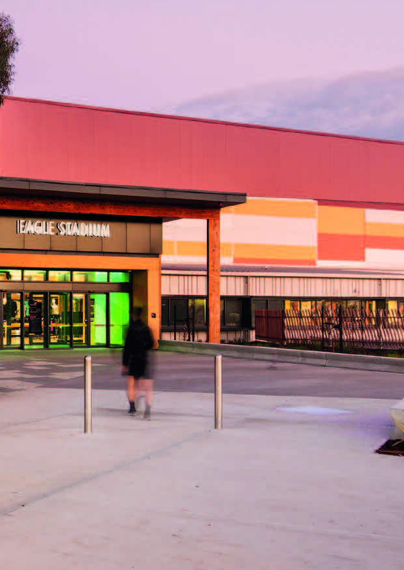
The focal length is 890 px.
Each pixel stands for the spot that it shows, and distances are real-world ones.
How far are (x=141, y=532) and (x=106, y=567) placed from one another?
3.04ft

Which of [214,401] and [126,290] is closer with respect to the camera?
[214,401]

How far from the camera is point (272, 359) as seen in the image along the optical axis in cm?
2762

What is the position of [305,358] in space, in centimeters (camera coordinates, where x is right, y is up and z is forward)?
(310, -220, 2669)

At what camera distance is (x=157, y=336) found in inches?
1416

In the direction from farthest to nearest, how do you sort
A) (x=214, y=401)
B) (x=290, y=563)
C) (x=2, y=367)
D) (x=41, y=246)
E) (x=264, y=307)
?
1. (x=264, y=307)
2. (x=41, y=246)
3. (x=2, y=367)
4. (x=214, y=401)
5. (x=290, y=563)

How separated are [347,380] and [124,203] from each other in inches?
597

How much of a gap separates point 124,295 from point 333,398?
765 inches

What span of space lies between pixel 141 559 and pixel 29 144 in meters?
44.4

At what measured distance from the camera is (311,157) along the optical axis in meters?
55.3

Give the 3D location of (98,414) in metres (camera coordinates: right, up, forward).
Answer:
(-1.65, -2.06, 14.47)

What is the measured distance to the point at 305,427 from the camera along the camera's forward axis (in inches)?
525

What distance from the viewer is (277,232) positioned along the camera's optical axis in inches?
2071

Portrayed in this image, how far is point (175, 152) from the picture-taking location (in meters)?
52.2

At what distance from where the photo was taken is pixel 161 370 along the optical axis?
24347 mm

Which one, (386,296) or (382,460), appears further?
(386,296)

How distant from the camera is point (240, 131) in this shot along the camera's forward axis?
5377 centimetres

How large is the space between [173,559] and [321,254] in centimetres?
4792

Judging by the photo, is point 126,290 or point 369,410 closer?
point 369,410

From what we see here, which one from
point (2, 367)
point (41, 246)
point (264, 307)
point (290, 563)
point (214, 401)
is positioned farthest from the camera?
point (264, 307)

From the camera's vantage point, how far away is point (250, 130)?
53.9 metres

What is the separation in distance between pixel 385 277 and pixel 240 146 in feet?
39.2

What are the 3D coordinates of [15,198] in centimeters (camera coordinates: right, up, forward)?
(-642, 302, 3101)
